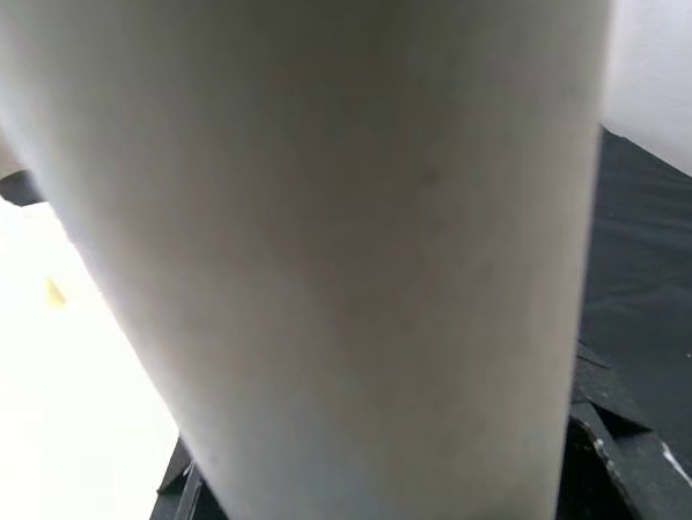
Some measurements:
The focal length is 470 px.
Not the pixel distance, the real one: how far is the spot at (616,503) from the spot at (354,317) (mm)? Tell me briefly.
The spot at (354,317) lies at a distance from the spot at (616,503) of about 42mm.
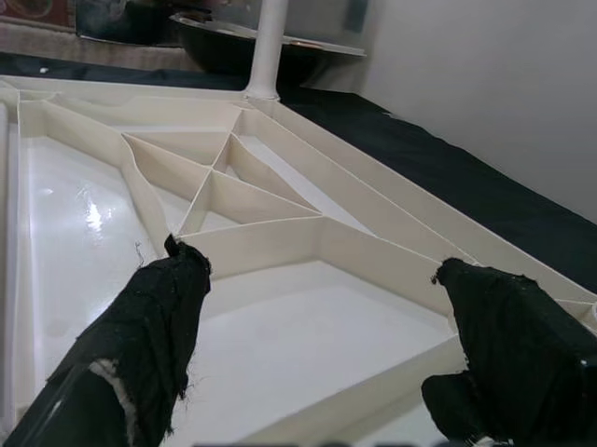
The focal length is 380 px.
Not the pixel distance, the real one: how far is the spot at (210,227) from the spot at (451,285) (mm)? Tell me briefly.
The spot at (451,285) lies at a distance from the spot at (210,227) of about 189mm.
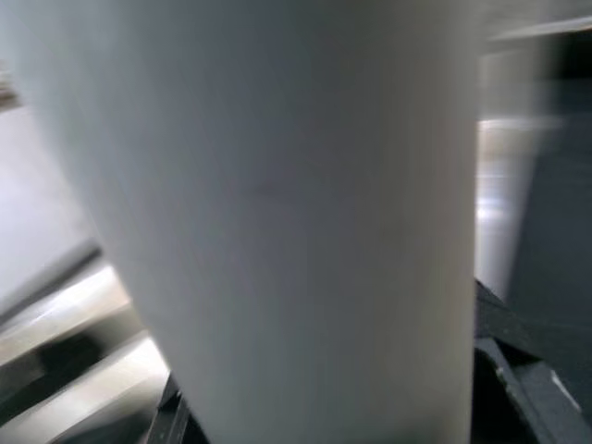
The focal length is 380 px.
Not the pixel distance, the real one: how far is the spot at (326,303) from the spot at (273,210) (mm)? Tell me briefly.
The spot at (273,210) lies at a distance from the spot at (326,303) of about 16mm.
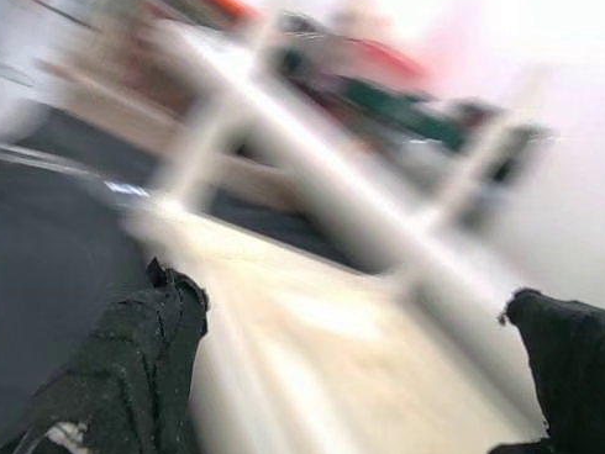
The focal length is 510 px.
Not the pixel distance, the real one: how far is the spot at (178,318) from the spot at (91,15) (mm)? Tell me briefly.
The spot at (91,15) lies at a distance from the spot at (178,318) of about 1015mm.
